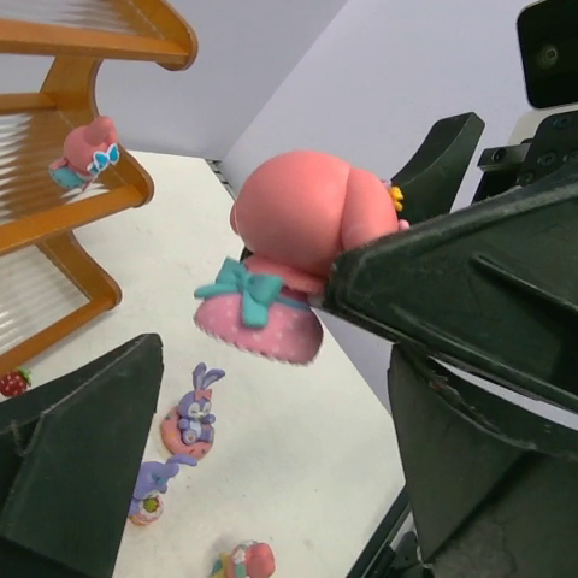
1. Okay so which is closer to the fingers, the pink figurine at 308,207 or the small toy at 92,149?
Options: the pink figurine | the small toy
the pink figurine
